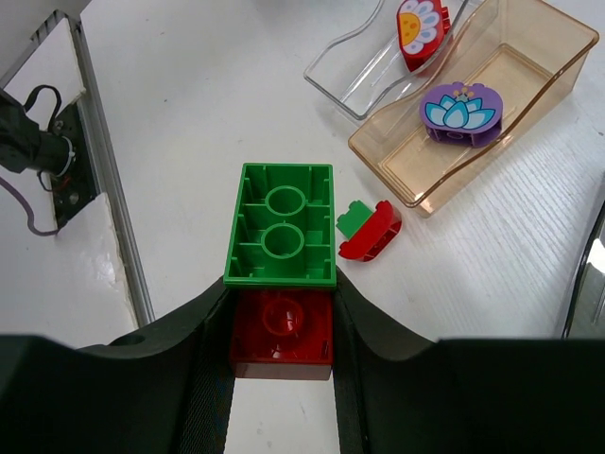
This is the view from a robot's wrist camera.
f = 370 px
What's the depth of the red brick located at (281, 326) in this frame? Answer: 0.113 metres
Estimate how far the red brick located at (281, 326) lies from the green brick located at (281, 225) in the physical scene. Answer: 0.031 metres
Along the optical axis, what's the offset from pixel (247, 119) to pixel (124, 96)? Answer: 0.123 metres
